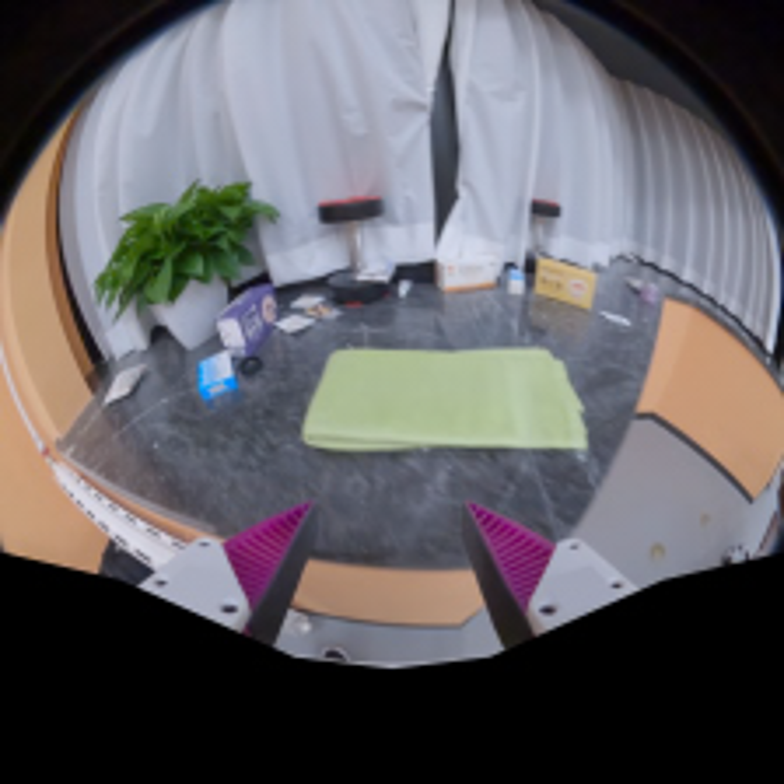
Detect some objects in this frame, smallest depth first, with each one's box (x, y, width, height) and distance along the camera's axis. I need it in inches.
green folded towel: [304, 350, 284, 102], 17.0 in
green potted plant: [94, 182, 186, 168], 18.4 in
blue small box: [196, 350, 42, 49], 19.4 in
black round object: [238, 357, 24, 21], 21.6 in
purple box: [217, 284, 59, 73], 22.2 in
black round object: [318, 196, 64, 28], 23.7 in
white small packet: [276, 315, 39, 17], 26.8 in
yellow box: [536, 259, 59, 49], 27.8 in
stool: [318, 196, 70, 108], 28.2 in
black round object: [329, 270, 59, 34], 28.3 in
black round object: [532, 200, 28, 17], 30.4 in
stool: [532, 200, 32, 62], 30.4 in
white orange box: [438, 262, 62, 28], 30.5 in

